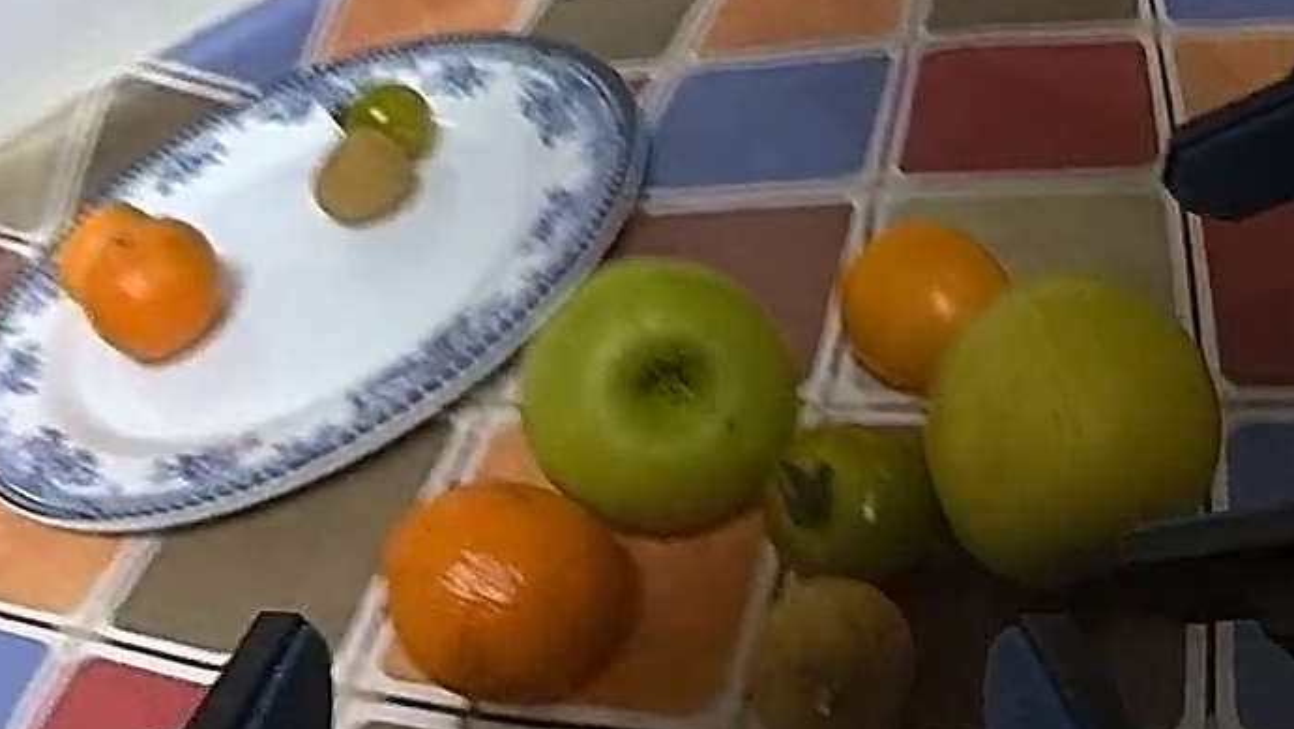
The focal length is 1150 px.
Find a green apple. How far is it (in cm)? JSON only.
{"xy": [654, 383], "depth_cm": 19.4}
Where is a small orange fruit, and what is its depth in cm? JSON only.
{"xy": [508, 585], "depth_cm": 17.8}
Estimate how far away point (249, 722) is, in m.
0.10
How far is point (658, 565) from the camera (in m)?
0.21
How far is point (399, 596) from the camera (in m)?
0.18
